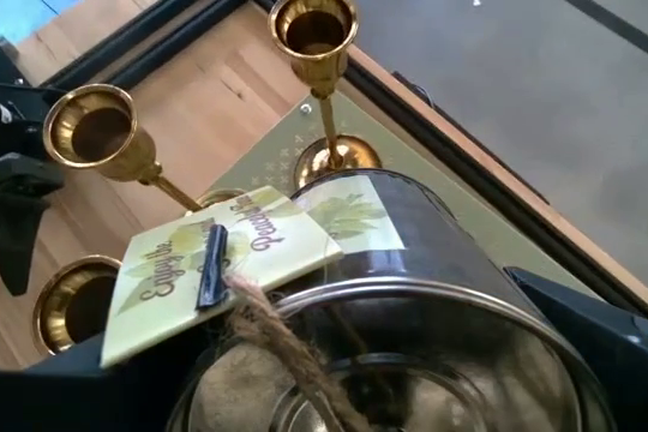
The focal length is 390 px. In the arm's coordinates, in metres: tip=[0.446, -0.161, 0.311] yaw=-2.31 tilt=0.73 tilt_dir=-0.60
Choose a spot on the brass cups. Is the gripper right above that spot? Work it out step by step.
Brass cups: pixel (89, 126)
Going straight down, the gripper lands at: (387, 341)
Error right in the picture: about -0.104 m
Error up in the picture: about 0.061 m
Picture right, in the arm's axes = (cos(yaw), sin(yaw)) = (cos(-2.31), sin(-2.31)) = (-0.674, -0.739)
Picture up, in the arm's axes = (-sin(yaw), cos(yaw)) = (0.739, -0.674)
Move = error right * picture right + error up * picture up = -0.104 * (-0.674, -0.739) + 0.061 * (0.739, -0.674) = (0.115, 0.036) m
New position = tip + move = (0.446, -0.161) + (0.115, 0.036) = (0.561, -0.125) m
Distance to move = sqrt(0.115^2 + 0.036^2) = 0.121 m
Lined up (within 0.02 m)? 0.121 >= 0.02, so no
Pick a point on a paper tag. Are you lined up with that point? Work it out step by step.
Paper tag: pixel (228, 264)
Going straight down, the gripper lands at: (387, 341)
Error right in the picture: about -0.026 m
Error up in the picture: about -0.004 m
Picture right, in the arm's axes = (cos(yaw), sin(yaw)) = (cos(-2.31), sin(-2.31)) = (-0.674, -0.739)
Picture up, in the arm's axes = (-sin(yaw), cos(yaw)) = (0.739, -0.674)
Move = error right * picture right + error up * picture up = -0.026 * (-0.674, -0.739) + (-0.004) * (0.739, -0.674) = (0.015, 0.022) m
New position = tip + move = (0.446, -0.161) + (0.015, 0.022) = (0.461, -0.139) m
Distance to move = sqrt(0.015^2 + 0.022^2) = 0.027 m
Lined up (within 0.02 m)? 0.027 >= 0.02, so no
